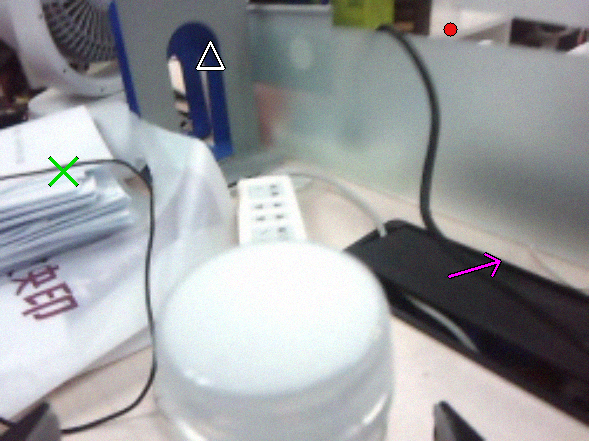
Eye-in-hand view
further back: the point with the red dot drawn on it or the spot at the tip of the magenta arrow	The point with the red dot drawn on it
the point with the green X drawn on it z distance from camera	414 mm
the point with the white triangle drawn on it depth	557 mm
